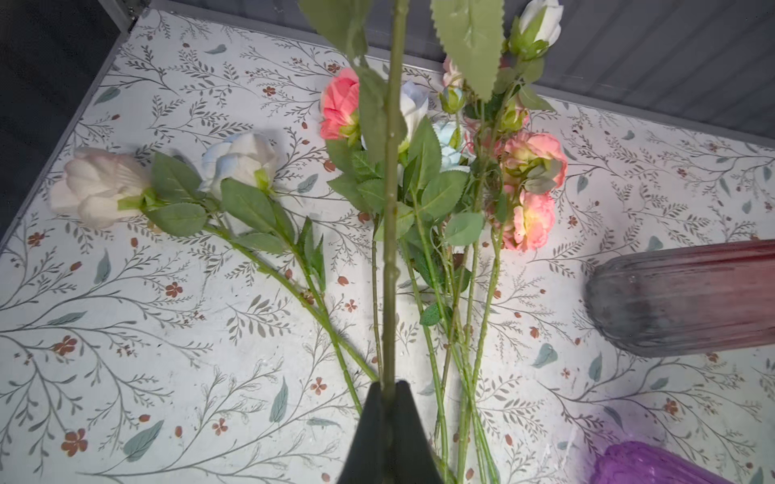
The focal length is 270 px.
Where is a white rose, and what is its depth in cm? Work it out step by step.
Pixel: (106, 177)
Endpoints: (88, 225), (111, 153)
Span in pixels = √((111 − 88)² + (225 − 153)²) = 76 px
True span ≈ 6.4 cm
Depth = focal length × true span ÷ span in pixels = 270 × 6.4 ÷ 76 = 22.7 cm
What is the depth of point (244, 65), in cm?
36.0
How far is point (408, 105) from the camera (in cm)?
25.3
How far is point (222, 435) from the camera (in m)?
0.24
